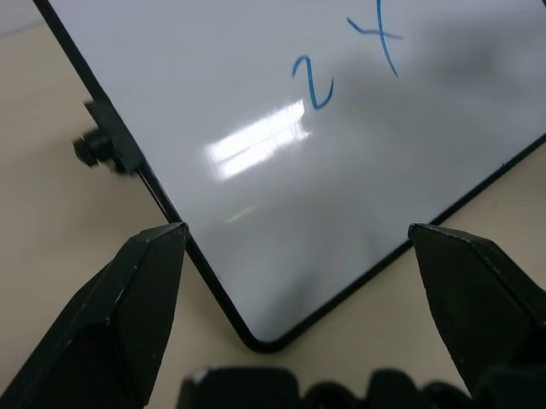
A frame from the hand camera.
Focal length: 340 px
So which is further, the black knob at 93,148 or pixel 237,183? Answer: Probably pixel 237,183.
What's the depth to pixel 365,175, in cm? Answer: It's about 17.0 cm away.
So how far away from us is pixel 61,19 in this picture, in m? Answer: Around 0.138 m.
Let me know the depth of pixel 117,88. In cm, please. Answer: Roughly 13.9 cm.
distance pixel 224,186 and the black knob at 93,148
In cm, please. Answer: Just about 5.3 cm.
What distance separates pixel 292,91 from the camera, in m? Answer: The depth is 0.162 m.
